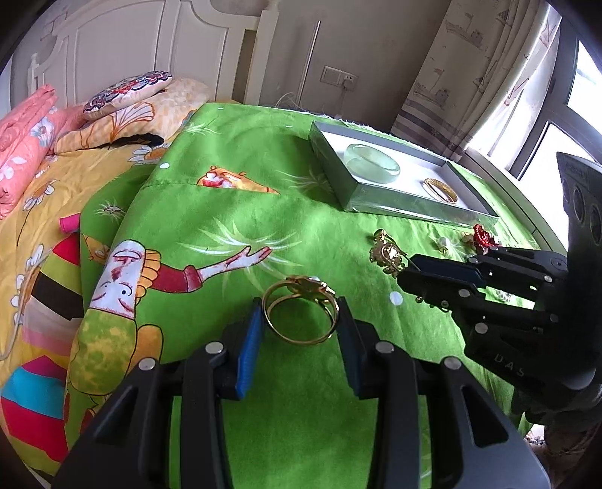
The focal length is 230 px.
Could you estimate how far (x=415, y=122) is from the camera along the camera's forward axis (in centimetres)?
76.6

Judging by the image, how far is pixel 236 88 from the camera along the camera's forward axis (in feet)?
2.77

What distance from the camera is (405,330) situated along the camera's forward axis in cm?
14.1

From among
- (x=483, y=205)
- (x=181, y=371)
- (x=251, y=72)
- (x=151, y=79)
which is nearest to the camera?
(x=181, y=371)

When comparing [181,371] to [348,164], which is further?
[348,164]

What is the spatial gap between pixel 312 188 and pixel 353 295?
0.12 metres

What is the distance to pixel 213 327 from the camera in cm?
11.5

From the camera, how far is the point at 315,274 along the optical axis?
0.16 m

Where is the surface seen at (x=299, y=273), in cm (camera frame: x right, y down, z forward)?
(0.0, 1.7, 15.4)

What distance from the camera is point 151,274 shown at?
0.396 feet

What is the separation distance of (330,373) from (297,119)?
0.40 m

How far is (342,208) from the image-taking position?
214 millimetres

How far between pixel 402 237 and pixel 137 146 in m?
0.74

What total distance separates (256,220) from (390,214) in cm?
13.7

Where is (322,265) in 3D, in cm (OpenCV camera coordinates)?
(1.6, 1.2, 16.4)

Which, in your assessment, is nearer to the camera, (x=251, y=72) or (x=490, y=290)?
(x=490, y=290)

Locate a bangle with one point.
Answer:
[299, 314]

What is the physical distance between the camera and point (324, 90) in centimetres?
92.0
